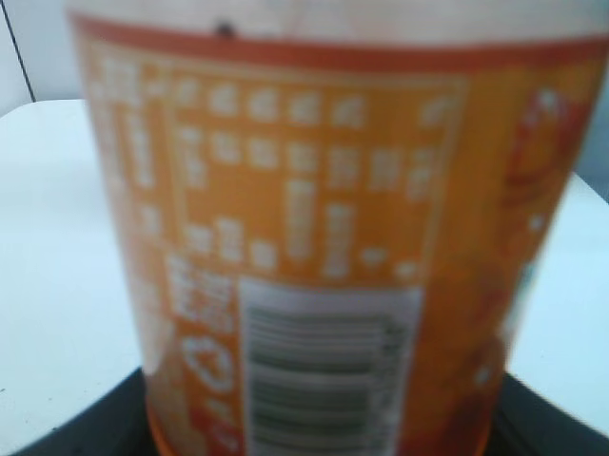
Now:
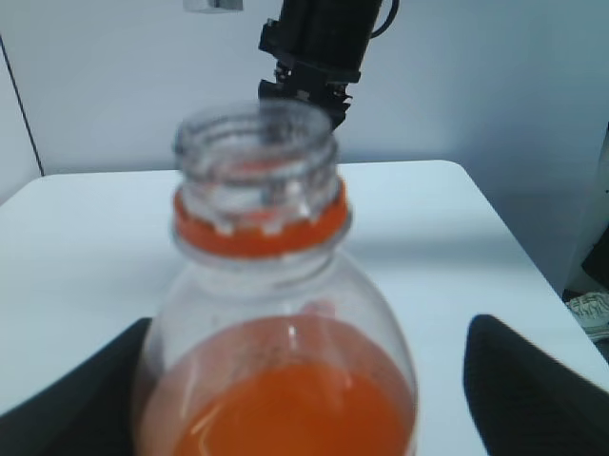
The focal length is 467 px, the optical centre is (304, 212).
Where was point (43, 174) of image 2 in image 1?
[34, 101]
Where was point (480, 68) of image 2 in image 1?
out of view
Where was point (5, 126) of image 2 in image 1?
out of view
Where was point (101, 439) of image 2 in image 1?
on the gripper
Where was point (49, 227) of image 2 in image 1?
[36, 143]
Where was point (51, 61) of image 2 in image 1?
out of view
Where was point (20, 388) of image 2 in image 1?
out of view
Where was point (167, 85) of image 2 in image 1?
out of view
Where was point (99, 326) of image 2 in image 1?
[81, 228]
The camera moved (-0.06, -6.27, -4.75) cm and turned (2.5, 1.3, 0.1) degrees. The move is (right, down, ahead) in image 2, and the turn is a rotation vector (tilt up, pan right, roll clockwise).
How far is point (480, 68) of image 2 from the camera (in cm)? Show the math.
Match in image 1: out of view, so can't triangulate
Estimated depth ≈ 58.7 cm
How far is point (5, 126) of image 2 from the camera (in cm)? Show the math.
Match in image 1: out of view, so can't triangulate
Estimated depth ≈ 58.2 cm
